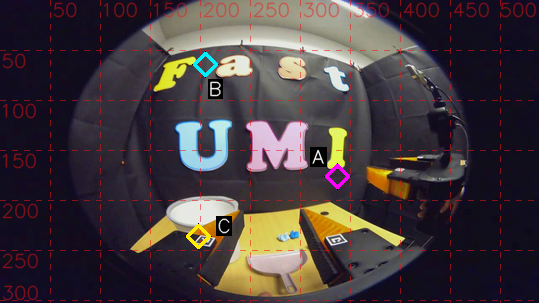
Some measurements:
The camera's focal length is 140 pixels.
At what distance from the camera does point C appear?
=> It's about 7.0 cm away.
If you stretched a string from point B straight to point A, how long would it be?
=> Estimated: 120.7 cm.
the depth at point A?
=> The camera is 83.1 cm from point A.
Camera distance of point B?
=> Somewhere near 58.9 cm.
